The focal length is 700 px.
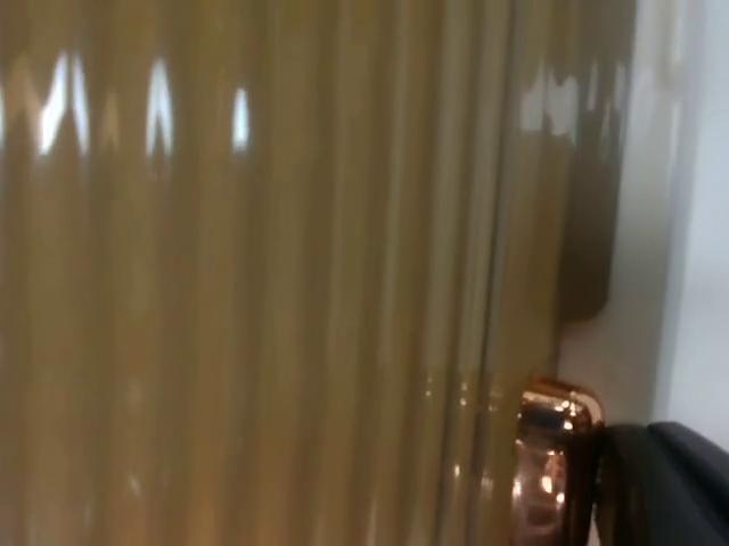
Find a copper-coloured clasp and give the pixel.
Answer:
(553, 456)

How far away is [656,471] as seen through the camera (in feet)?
0.33

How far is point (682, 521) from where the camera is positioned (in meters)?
0.09

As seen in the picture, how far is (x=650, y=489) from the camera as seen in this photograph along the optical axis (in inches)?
3.70

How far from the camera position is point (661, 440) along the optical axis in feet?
0.36
